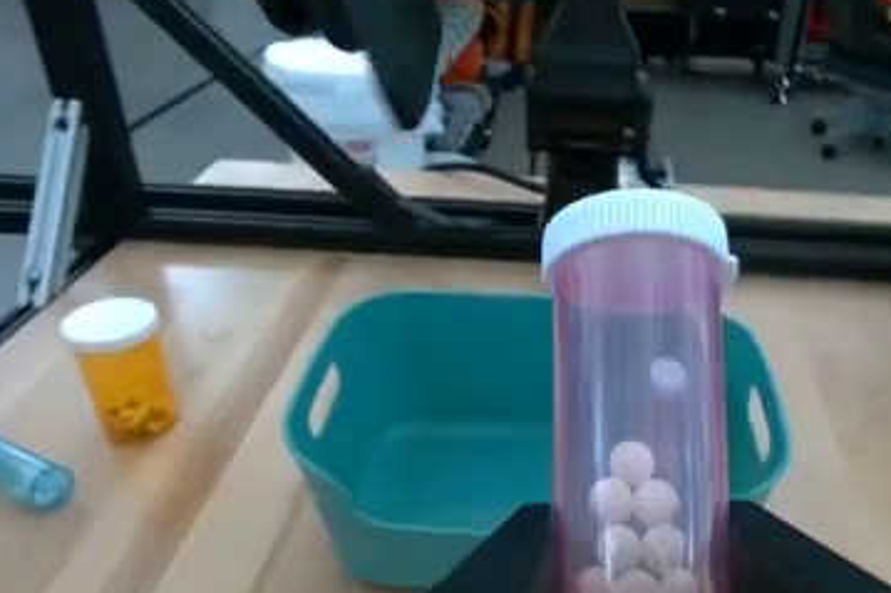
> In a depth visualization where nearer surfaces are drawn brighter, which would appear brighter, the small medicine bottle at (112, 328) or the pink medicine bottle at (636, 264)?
the pink medicine bottle
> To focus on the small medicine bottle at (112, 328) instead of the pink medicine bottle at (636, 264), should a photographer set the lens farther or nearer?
farther
